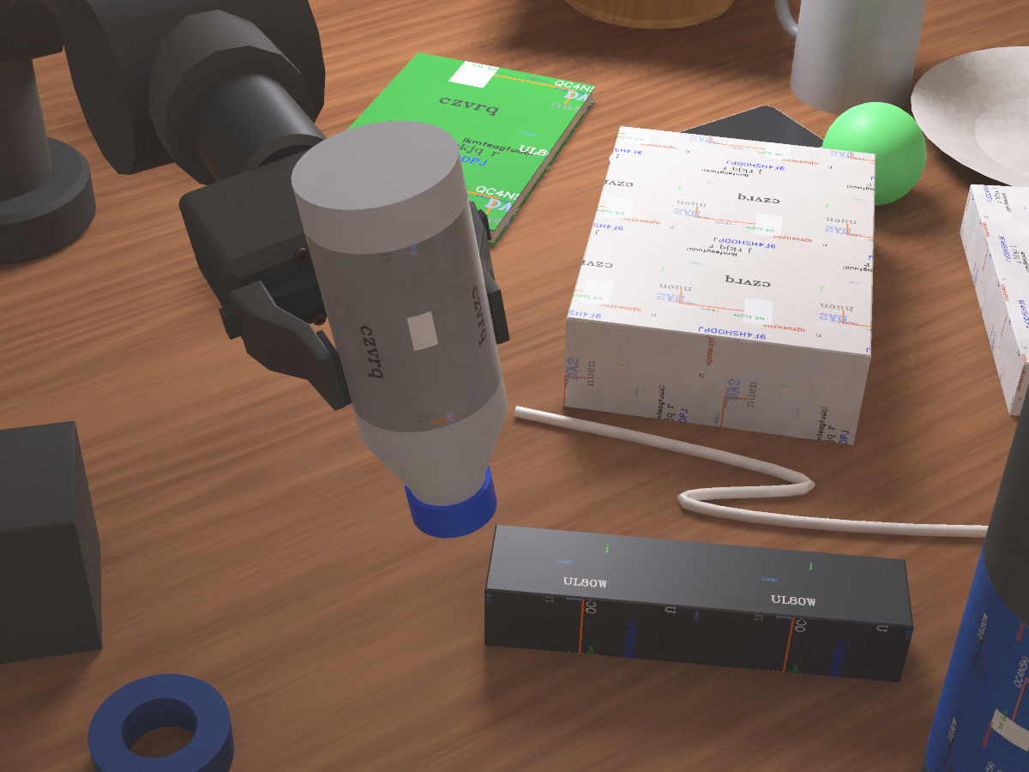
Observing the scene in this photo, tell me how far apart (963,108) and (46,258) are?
2.102 feet

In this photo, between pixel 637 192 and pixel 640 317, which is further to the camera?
pixel 637 192

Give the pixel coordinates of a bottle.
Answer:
(408,311)

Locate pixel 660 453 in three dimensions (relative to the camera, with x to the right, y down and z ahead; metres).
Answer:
(0.078, 0.036, 0.845)

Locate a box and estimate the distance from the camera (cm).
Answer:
[727,286], 85.9 cm

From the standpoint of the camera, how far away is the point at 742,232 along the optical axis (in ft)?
2.96

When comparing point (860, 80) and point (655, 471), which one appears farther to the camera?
point (860, 80)

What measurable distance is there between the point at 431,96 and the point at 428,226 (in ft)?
2.27

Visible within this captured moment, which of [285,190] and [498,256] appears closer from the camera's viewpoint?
[285,190]

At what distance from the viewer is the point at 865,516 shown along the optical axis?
80.9cm

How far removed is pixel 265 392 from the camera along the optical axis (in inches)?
34.61

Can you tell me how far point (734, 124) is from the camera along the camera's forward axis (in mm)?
1106

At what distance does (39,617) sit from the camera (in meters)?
0.71

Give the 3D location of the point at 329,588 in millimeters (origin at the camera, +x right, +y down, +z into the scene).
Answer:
(-89, 98, 763)

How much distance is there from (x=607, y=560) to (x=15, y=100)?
1.539 feet

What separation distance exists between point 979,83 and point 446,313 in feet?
2.62

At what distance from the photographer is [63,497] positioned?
27.21 inches

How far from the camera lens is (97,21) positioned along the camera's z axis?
25.55 inches

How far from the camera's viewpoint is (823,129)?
1119 mm
